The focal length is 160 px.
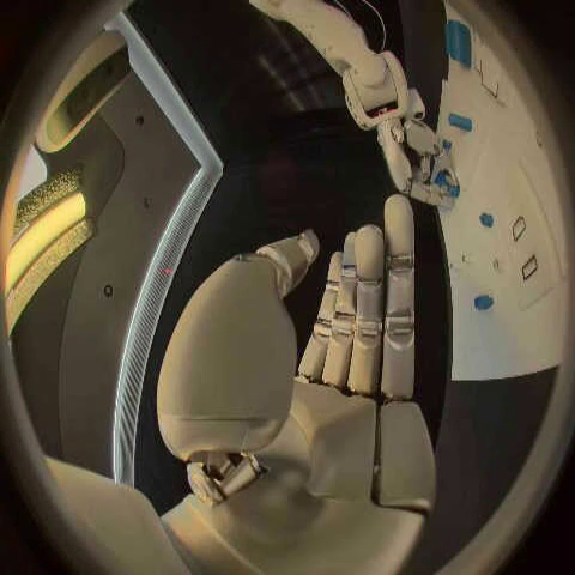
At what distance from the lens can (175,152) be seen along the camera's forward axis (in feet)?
3.762

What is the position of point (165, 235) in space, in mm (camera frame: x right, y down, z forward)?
(-1075, -357, 1113)

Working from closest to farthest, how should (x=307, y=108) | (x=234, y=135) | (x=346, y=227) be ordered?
1. (x=346, y=227)
2. (x=307, y=108)
3. (x=234, y=135)

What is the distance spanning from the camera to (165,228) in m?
1.128

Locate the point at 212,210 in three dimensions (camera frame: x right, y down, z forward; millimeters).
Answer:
(-729, -575, 1334)

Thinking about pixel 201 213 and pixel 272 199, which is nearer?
pixel 272 199

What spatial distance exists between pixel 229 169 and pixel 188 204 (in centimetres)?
56.9

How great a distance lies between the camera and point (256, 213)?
3.493 feet

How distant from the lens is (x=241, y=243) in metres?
1.021

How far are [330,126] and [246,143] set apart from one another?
33.89 inches

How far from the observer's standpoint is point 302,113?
1.069 m

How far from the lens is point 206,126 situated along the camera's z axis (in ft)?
4.285

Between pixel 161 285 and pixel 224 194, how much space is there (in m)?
0.865

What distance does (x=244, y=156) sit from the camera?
1.497 metres

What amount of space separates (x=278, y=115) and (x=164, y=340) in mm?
1766

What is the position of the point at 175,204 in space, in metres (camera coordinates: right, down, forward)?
(-1.074, -0.619, 1.198)

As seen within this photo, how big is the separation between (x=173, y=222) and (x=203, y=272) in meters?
0.564

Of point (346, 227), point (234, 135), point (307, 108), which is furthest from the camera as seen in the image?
point (234, 135)

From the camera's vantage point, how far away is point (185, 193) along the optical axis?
127.5cm

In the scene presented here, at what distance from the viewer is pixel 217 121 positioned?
1.258 meters

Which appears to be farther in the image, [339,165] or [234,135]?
[234,135]

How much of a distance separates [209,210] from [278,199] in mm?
782

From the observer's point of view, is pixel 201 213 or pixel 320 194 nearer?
pixel 320 194
